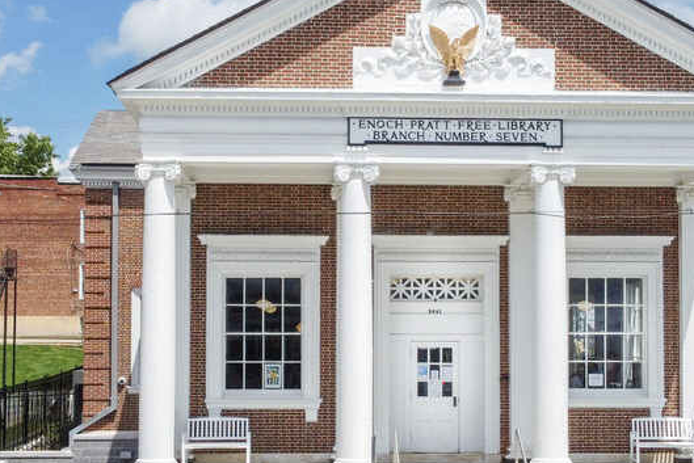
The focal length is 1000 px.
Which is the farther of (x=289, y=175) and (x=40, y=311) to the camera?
(x=40, y=311)

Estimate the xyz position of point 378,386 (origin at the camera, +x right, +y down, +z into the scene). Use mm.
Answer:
(538, 2636, 16991)

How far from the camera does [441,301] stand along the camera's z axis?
56.6 ft

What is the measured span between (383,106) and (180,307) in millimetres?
5085

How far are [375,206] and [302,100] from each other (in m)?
3.23

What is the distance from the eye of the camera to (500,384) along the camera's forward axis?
16937 millimetres

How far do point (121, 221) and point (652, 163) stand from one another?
10.2 metres

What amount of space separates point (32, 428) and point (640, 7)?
49.2ft

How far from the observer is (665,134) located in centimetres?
1480

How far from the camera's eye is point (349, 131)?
14738 millimetres

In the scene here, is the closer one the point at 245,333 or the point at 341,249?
the point at 341,249

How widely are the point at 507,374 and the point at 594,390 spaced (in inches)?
63.0

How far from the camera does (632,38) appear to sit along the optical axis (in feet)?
49.0

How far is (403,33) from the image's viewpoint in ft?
49.2

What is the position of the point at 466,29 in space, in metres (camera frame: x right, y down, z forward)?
(1.76, -2.96, 14.83)

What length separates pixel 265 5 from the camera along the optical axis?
14717 millimetres

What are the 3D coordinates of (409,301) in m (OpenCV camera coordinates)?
(1.09, 1.20, 17.27)

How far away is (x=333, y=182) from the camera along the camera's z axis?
50.9ft

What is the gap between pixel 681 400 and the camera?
55.5 feet

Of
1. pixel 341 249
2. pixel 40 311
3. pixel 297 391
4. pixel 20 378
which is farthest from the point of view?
pixel 40 311

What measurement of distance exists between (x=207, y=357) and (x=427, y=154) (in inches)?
210

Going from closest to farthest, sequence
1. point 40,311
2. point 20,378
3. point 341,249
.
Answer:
point 341,249
point 20,378
point 40,311

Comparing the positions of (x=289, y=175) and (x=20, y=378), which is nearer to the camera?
(x=289, y=175)
